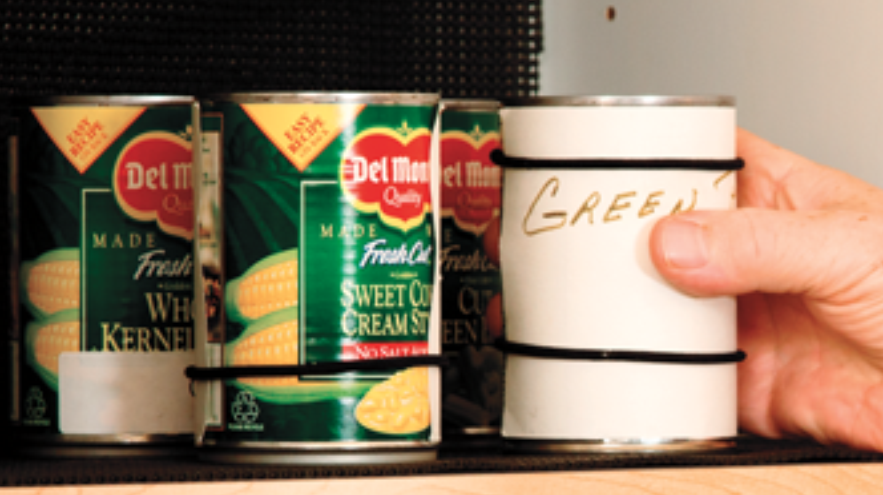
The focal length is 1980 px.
The distance between the lens and the silver can top located at 623,102 is 63.2 cm.
The distance between the lens and the canned food located at 325,280 is 60.6 cm.
The distance between the lens and the can bottom rim located at 618,445 is 63.3 cm.
The distance between the lens and the can lid rim located at 328,99 is 60.5 cm.
The distance between the lens and the spot at 820,408 is 70.3 cm.
The distance between the lens and the spot at 488,400 is 69.9 cm.
The estimated depth of the spot at 700,368 from the camera is 64.1 cm.
Looking through the camera, the spot at 823,403 is about 70.4 cm away.
